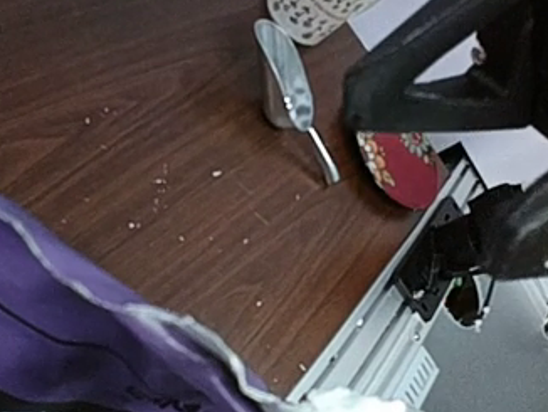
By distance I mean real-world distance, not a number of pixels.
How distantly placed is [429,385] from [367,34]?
0.491 m

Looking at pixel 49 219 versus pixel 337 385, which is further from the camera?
pixel 337 385

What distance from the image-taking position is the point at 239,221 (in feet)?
1.615

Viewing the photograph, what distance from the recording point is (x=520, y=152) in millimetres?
783

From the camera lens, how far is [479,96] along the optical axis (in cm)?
15.6

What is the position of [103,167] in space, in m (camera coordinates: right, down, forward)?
(-0.131, -0.029, 0.421)

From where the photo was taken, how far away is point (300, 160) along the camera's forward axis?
574mm

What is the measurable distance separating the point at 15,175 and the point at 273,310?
0.777 feet

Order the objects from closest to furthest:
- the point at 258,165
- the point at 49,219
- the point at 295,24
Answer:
1. the point at 49,219
2. the point at 258,165
3. the point at 295,24

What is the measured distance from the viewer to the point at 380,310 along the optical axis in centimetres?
56.6

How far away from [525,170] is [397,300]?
0.354 meters

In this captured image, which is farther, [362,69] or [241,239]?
[241,239]

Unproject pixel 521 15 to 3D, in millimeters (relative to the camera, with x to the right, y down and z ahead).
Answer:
(69, -51, 140)

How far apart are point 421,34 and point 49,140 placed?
342mm

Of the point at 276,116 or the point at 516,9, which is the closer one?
the point at 516,9

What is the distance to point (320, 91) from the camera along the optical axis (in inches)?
25.51

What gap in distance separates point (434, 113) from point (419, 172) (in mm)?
571

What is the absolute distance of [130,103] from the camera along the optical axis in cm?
46.1

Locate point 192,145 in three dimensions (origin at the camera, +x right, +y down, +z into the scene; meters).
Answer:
(-0.071, -0.053, 0.488)

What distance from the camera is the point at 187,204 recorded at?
461 millimetres

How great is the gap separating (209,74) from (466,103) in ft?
1.358

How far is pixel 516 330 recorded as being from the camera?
2.414ft

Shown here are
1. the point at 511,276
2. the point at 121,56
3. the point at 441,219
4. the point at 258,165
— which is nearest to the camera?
the point at 511,276
